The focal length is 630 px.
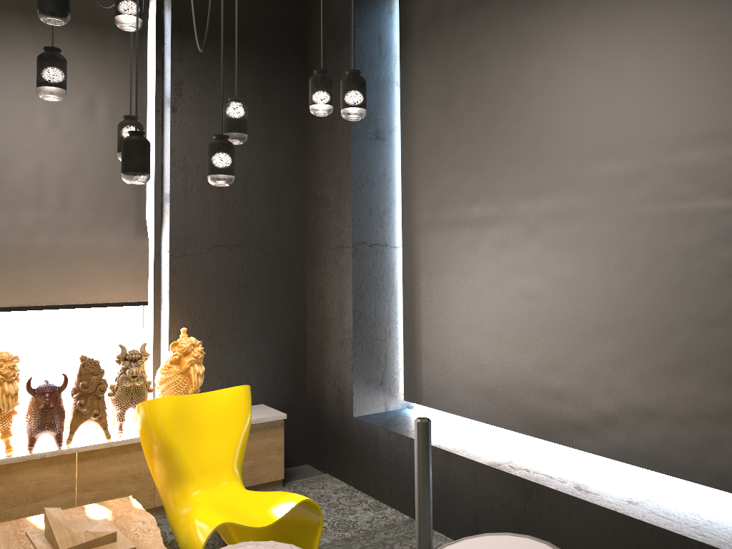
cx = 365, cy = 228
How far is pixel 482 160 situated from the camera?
409 cm

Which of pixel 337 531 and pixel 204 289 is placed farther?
pixel 204 289

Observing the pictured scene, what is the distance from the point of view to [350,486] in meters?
4.50

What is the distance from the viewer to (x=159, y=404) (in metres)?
3.35

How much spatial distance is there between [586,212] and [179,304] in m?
2.83

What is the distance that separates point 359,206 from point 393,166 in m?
0.45

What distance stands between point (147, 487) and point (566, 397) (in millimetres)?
2612

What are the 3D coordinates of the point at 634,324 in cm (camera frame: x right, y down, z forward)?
(135, 48, 318)

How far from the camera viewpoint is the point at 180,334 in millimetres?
4520

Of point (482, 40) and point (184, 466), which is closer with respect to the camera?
point (184, 466)

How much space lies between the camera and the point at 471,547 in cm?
71

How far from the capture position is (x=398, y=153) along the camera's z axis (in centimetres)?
485

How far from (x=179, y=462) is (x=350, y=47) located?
3.01m

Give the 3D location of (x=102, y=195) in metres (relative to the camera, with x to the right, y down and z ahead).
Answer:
(-1.87, -0.24, 4.48)

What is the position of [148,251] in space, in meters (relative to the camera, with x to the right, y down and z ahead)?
(-1.59, 0.17, 4.63)

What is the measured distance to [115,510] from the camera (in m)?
3.33

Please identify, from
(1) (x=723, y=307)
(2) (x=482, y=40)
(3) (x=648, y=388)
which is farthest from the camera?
(2) (x=482, y=40)

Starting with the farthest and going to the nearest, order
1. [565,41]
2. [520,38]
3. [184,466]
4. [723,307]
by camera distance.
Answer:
[520,38], [565,41], [184,466], [723,307]

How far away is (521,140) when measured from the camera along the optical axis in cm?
382

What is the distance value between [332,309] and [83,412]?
1.81 metres

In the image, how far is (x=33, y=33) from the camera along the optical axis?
14.1 ft

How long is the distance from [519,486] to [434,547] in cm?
69

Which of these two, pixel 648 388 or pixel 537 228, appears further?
pixel 537 228
